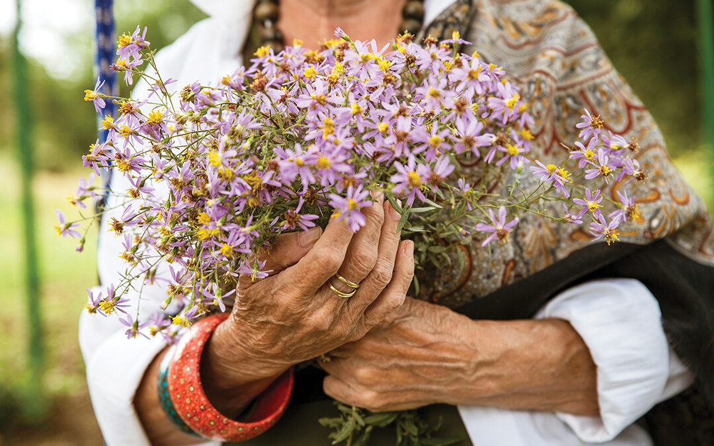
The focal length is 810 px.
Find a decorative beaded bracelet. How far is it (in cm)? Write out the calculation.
Position in the image: (199, 402)
Endpoints: (173, 356), (266, 429)
Apparent size = √((266 - 173)² + (429 - 356)²) = 118 px
Real size ≈ 8.6 cm
Depth = focal length × real size / apparent size = 810 × 8.6 / 118 = 59.0 cm
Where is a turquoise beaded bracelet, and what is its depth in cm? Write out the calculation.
Position in the image: (167, 397)
Endpoints: (166, 350), (183, 431)
Apparent size = √((183 - 166)² + (431 - 350)²) = 83 px
Real size ≈ 6.1 cm
Depth = focal length × real size / apparent size = 810 × 6.1 / 83 = 59.5 cm
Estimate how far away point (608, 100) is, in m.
0.684
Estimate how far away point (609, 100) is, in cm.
68.3
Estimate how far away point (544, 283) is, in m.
0.652
